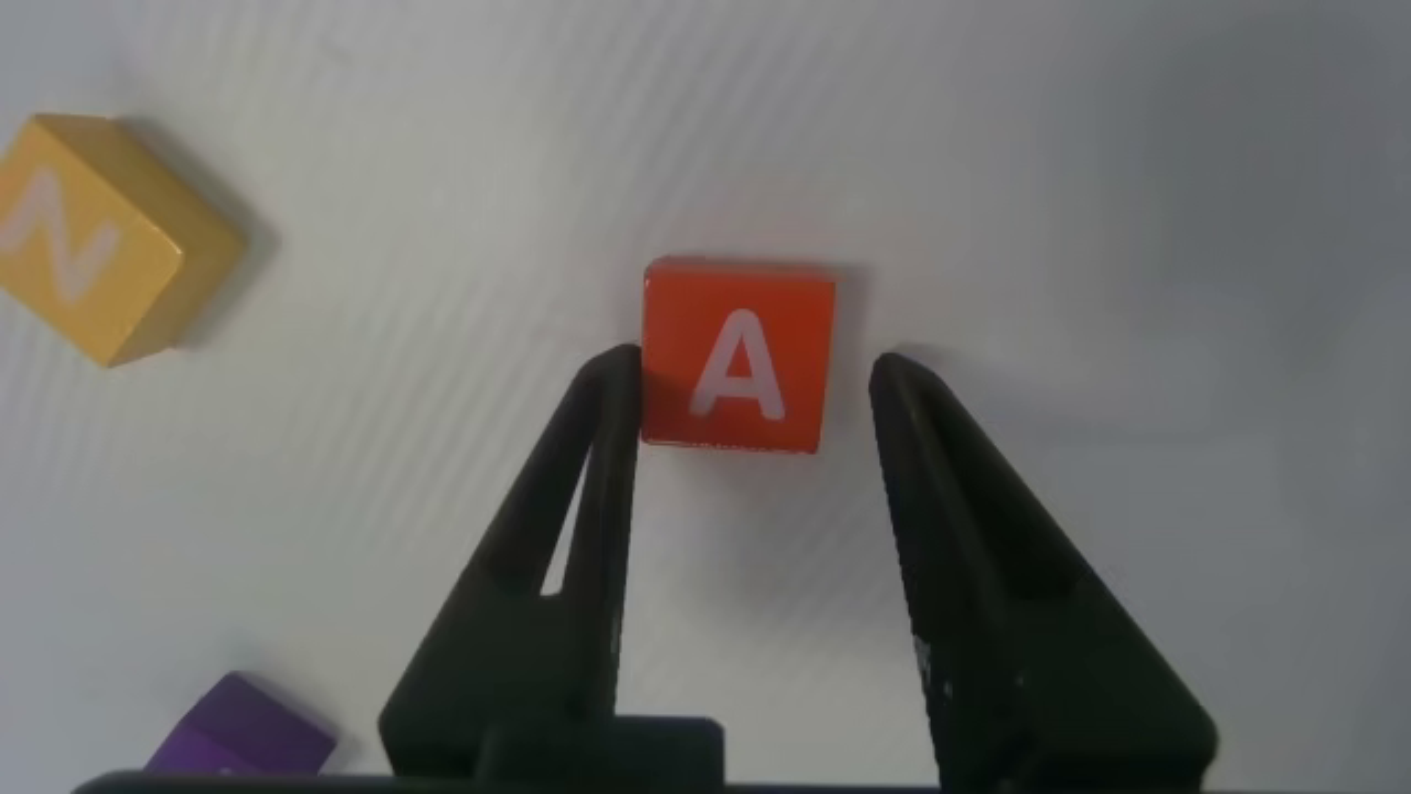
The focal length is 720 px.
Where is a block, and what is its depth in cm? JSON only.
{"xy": [741, 351], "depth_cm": 11.4}
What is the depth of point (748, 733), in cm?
15.9
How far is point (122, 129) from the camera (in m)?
0.121
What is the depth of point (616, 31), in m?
0.115
